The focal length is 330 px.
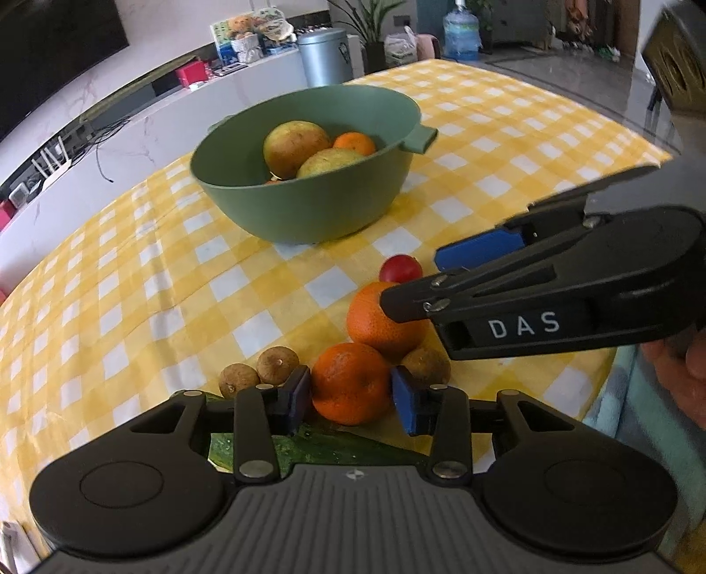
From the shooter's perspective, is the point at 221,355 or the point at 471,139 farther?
the point at 471,139

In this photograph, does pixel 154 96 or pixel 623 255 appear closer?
pixel 623 255

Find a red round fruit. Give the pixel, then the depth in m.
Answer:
(400, 268), 0.214 m

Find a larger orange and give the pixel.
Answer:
(379, 318)

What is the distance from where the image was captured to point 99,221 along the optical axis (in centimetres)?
37.8

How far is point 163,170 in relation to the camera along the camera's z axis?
1.393ft

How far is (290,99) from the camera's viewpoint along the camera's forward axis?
306mm

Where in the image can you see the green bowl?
(308, 212)

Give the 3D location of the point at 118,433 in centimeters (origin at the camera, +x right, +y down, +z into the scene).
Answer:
(-5.9, 3.4, 6.1)

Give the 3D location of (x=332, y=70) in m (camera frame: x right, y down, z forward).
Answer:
(-0.110, -1.107, 1.347)

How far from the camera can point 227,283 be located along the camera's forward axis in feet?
0.842

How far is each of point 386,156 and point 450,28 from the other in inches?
99.90

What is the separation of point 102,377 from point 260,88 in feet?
5.521

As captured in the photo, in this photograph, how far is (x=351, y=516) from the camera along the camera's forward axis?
0.048 m

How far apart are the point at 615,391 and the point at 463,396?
0.135 meters

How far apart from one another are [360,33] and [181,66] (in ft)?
3.623

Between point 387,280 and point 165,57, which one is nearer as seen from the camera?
point 387,280

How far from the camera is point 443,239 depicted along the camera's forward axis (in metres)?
0.253

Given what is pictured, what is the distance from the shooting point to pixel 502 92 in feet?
1.462

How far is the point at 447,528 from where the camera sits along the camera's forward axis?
4.4 centimetres
